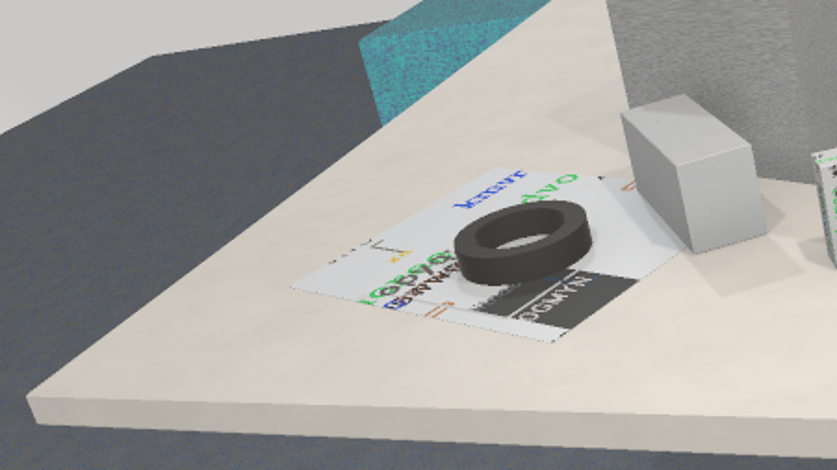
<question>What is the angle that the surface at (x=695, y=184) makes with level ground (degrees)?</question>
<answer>around 90°</answer>
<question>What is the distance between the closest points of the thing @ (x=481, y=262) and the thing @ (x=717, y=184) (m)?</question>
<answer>around 0.058 meters</answer>
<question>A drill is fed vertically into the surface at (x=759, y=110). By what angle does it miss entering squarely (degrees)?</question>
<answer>around 90°</answer>
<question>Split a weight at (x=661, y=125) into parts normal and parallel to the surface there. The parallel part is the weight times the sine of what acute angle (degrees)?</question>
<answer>around 0°</answer>
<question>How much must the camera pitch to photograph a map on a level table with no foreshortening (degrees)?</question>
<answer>around 70°</answer>
